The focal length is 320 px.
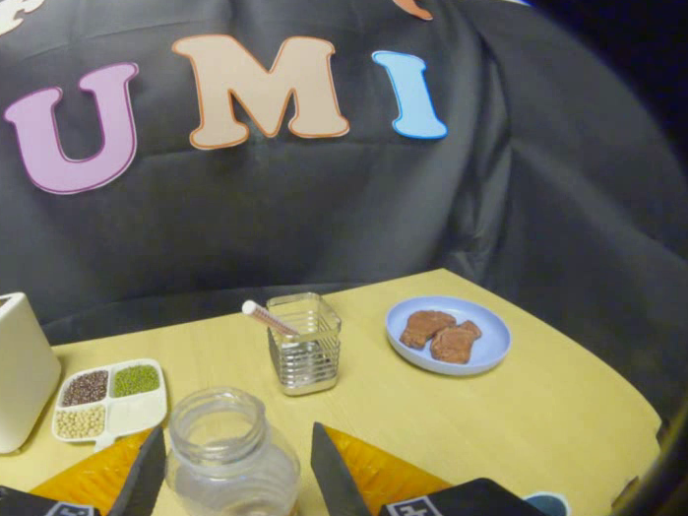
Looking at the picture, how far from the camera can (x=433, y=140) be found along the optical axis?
815 mm

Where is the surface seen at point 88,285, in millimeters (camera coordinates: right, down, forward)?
(-498, 45, 491)

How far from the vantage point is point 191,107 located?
50.6 centimetres

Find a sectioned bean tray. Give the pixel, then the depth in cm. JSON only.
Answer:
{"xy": [109, 400], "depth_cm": 26.5}

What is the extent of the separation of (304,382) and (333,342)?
6.5 centimetres

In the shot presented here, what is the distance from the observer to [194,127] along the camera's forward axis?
0.520 m

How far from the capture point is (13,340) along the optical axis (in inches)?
8.49

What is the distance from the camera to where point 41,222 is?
1.342ft

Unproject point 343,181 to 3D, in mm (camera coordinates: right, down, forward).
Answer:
(6, -196, 713)

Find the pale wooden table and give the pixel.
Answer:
(532, 422)

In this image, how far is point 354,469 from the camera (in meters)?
0.095

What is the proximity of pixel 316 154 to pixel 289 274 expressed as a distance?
1.019 ft

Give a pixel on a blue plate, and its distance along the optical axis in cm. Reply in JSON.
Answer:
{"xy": [488, 330], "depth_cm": 52.7}

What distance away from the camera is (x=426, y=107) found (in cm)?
78.2

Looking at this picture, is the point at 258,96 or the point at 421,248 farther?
the point at 421,248

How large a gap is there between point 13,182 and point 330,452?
70.2 cm

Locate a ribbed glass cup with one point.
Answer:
(305, 346)

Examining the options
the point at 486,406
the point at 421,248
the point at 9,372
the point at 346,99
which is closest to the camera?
the point at 9,372

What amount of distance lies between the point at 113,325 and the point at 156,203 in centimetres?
31.6

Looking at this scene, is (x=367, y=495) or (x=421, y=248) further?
(x=421, y=248)

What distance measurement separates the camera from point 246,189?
610mm
